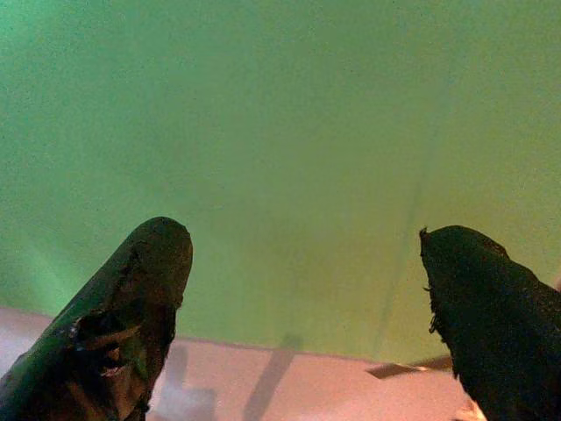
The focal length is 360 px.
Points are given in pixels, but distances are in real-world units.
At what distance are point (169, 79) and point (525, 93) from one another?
5.46 inches

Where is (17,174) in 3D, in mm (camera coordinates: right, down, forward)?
(-154, -19, 206)

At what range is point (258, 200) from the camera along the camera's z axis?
0.183 metres

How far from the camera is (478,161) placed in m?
0.147

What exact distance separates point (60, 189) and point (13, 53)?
0.252 feet

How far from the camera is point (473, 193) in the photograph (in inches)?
6.15

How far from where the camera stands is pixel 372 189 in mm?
165

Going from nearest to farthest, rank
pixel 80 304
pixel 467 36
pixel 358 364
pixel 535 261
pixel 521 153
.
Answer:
1. pixel 80 304
2. pixel 467 36
3. pixel 521 153
4. pixel 535 261
5. pixel 358 364

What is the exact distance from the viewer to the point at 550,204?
0.152m

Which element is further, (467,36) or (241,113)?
(241,113)

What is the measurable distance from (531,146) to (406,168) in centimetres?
4.7

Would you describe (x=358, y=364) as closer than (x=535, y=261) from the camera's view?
No

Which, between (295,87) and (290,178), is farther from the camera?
(290,178)

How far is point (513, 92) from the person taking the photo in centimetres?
12.8

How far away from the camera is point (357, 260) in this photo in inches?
7.71

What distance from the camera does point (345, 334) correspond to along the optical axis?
243 mm

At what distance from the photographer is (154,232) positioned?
3.41 inches

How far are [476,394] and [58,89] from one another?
0.641ft

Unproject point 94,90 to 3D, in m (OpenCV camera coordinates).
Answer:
(-0.085, -0.053, 0.162)

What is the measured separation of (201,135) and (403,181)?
0.313 feet

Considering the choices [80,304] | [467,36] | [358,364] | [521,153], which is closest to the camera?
[80,304]

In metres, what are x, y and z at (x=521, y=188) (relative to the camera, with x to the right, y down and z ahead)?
(0.104, -0.008, 0.150)

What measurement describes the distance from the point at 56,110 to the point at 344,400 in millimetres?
307
